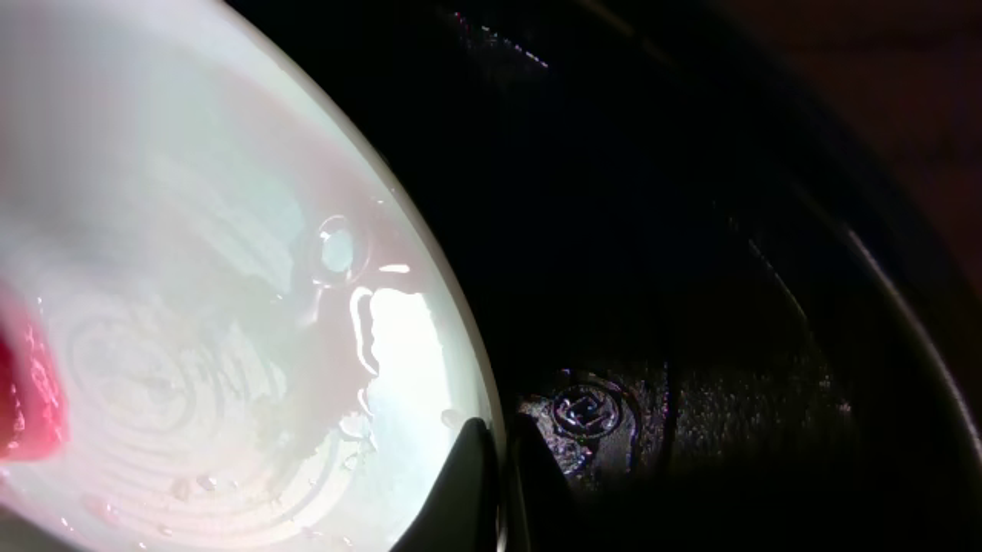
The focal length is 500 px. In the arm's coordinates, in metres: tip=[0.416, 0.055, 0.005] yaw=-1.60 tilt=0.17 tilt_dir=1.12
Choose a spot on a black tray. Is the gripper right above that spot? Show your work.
Black tray: at (591, 413)
Going straight down, the gripper lands at: (485, 454)
Error right in the image ≈ 0.020 m
Error up in the image ≈ 0.004 m
Image right, in the arm's axes = (cos(yaw), sin(yaw)) = (cos(-1.60), sin(-1.60)) = (-0.029, -1.000)
Image up, in the arm's axes = (-sin(yaw), cos(yaw)) = (1.000, -0.029)
Move = error right · image right + error up · image up = 0.020 · (-0.029, -1.000) + 0.004 · (1.000, -0.029) = (0.003, -0.020) m
Target = tip + move = (0.416, 0.055) + (0.003, -0.020) = (0.419, 0.035) m
Length of the move = √(0.003² + (-0.020)²) = 0.02022 m
Lined up (within 0.02 m)? 0.02022 ≥ 0.02, so no
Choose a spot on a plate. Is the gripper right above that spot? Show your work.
Plate: at (201, 308)
Going straight down, the gripper lands at: (485, 454)
Error right in the image ≈ -0.063 m
Error up in the image ≈ 0.021 m
Image right, in the arm's axes = (cos(yaw), sin(yaw)) = (cos(-1.60), sin(-1.60)) = (-0.029, -1.000)
Image up, in the arm's axes = (-sin(yaw), cos(yaw)) = (1.000, -0.029)
Move = error right · image right + error up · image up = -0.063 · (-0.029, -1.000) + 0.021 · (1.000, -0.029) = (0.023, 0.062) m
Target = tip + move = (0.416, 0.055) + (0.023, 0.062) = (0.439, 0.117) m
Length of the move = √(0.023² + 0.062²) = 0.066 m
Lined up (within 0.02 m)? 0.066 ≥ 0.02, so no
